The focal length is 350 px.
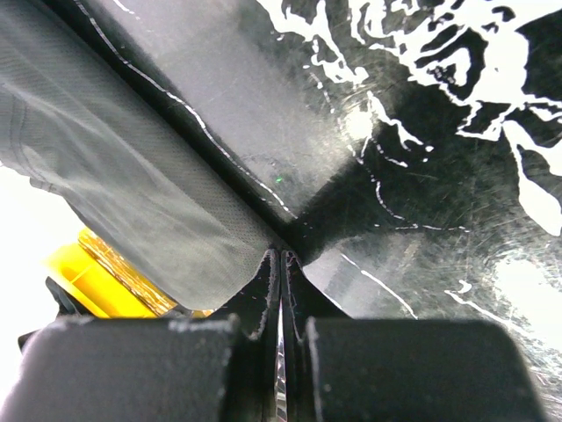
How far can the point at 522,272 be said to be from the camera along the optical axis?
0.091m

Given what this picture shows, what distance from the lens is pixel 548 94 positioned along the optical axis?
0.062 metres

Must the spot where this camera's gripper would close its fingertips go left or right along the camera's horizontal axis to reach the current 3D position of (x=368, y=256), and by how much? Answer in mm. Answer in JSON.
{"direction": "right", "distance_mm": 33}

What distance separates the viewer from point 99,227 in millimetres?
281

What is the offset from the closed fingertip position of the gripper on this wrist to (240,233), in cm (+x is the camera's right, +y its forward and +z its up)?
(-1.8, 0.1, 1.1)

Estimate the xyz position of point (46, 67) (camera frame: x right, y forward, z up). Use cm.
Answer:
(-9.8, 14.0, 6.1)

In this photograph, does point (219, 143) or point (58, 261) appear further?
point (58, 261)

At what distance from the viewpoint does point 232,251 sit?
16.7 cm

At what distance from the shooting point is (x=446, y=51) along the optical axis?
6.6cm

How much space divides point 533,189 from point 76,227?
1.853 ft

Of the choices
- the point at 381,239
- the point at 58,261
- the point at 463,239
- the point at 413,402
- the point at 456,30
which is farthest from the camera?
the point at 58,261

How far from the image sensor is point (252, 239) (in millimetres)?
149

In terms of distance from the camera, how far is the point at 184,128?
0.140 m

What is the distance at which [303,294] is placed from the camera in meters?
0.096

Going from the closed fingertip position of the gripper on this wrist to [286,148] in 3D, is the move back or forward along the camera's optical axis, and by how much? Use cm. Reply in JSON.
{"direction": "back", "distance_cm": 3.7}

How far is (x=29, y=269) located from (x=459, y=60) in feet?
3.033

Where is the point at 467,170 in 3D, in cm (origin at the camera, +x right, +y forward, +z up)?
(4.3, 8.1, 1.1)

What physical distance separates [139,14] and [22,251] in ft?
2.799

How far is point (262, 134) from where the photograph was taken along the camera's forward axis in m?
0.114

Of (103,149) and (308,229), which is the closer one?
(308,229)

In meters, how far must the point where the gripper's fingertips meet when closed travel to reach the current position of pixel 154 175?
0.068

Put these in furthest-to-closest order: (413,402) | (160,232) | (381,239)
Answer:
(160,232) > (381,239) > (413,402)

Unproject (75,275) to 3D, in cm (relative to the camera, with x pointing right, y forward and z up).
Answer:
(-33.9, 55.1, -9.8)

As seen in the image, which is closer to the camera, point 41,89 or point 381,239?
point 381,239

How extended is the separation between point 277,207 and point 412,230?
0.056m

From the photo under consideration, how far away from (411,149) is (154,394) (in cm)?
7.7
